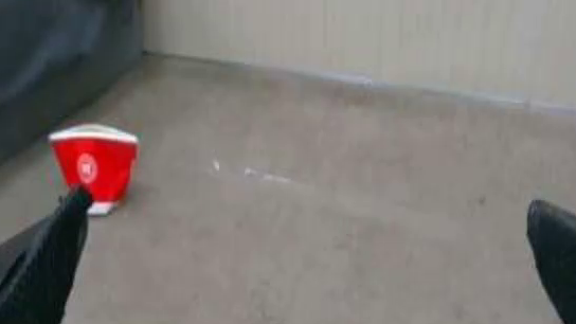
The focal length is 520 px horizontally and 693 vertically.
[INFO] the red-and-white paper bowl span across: 5.4 inches
